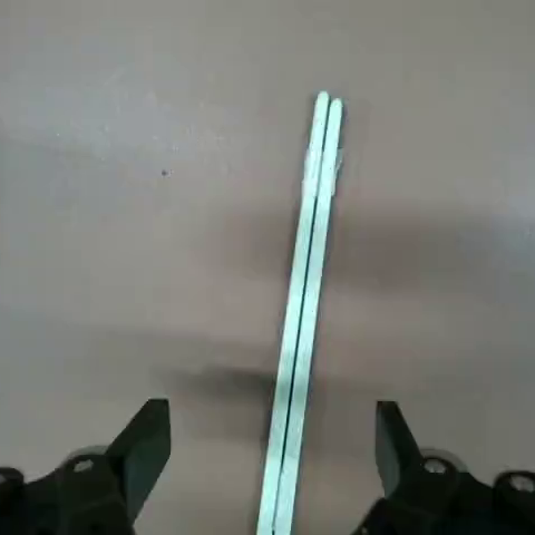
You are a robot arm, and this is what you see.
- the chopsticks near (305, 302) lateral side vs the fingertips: Right
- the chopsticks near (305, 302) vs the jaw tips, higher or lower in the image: Higher
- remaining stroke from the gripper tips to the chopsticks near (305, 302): 3.5 centimetres
